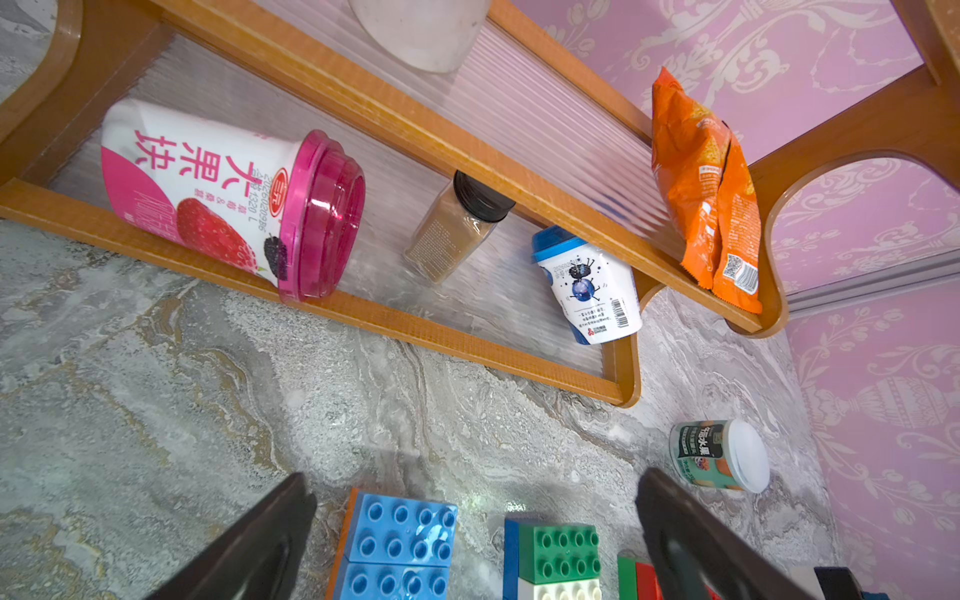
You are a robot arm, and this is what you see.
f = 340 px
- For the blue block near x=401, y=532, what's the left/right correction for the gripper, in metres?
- 0.045 m left
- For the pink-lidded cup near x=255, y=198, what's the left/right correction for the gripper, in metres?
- 0.114 m left
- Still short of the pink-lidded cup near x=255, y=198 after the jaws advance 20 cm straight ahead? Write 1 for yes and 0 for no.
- 0
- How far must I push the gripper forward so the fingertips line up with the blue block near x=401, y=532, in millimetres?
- 58 mm
